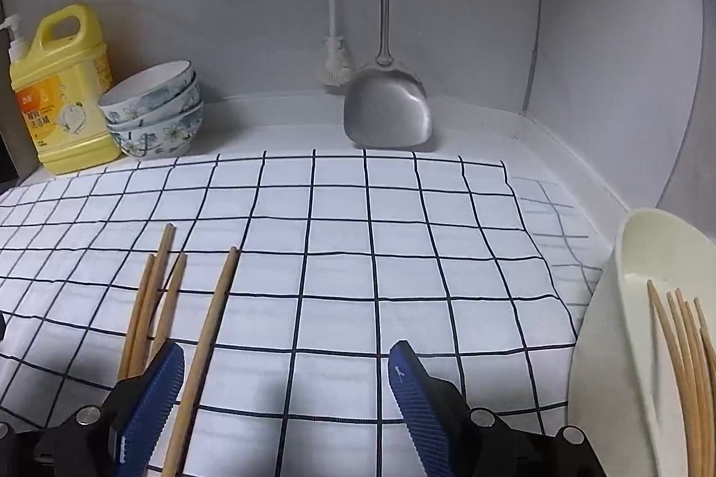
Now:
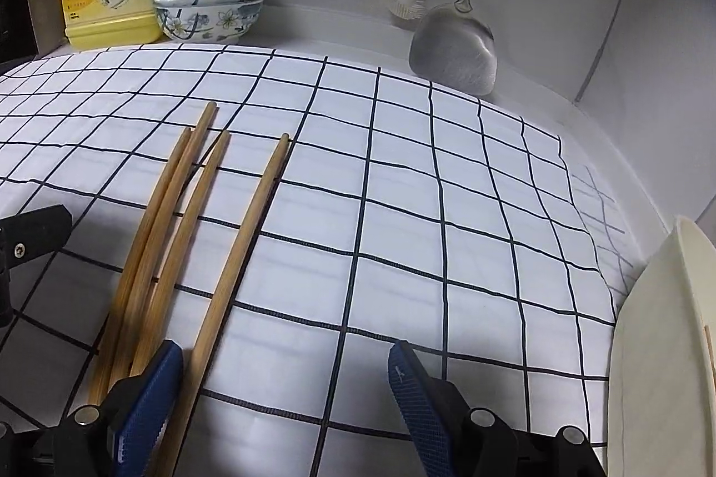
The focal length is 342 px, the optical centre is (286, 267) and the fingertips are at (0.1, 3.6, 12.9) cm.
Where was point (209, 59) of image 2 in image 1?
[163, 176]
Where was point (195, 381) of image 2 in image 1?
[175, 469]
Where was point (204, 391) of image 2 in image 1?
[184, 475]
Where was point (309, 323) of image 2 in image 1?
[258, 415]
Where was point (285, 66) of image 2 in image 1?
[229, 171]
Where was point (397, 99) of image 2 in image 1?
[333, 179]
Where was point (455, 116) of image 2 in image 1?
[391, 180]
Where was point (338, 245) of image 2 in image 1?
[279, 345]
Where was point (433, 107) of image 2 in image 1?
[368, 177]
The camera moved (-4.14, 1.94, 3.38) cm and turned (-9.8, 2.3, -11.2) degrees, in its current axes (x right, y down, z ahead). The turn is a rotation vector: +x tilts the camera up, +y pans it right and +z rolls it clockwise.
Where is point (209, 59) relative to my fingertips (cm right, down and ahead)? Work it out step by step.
Match in image 1: (163, 176)
Lens distortion: too large to triangulate
Estimated depth ≈ 25.9 cm
Right of the camera ≈ -6.9 cm
Down from the camera ≈ -18.6 cm
From the fingertips = (right, down, depth) - fingertips = (-6.9, -18.6, 25.9) - (0.1, 3.6, 12.9) = (-7.0, -22.2, 13.0) cm
If I closed now, would that point be between the fingertips? no
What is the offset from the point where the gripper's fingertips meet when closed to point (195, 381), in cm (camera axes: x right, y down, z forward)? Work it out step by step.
Match in image 1: (175, 469)
Lens distortion: too large to triangulate
Estimated depth ≈ 11.6 cm
Right of the camera ≈ -3.3 cm
Down from the camera ≈ 4.1 cm
From the fingertips = (right, down, depth) - fingertips = (-3.3, 4.1, 11.6) - (0.1, 3.6, 12.9) = (-3.4, 0.5, -1.3) cm
If I closed now, would that point be between the fingertips? maybe
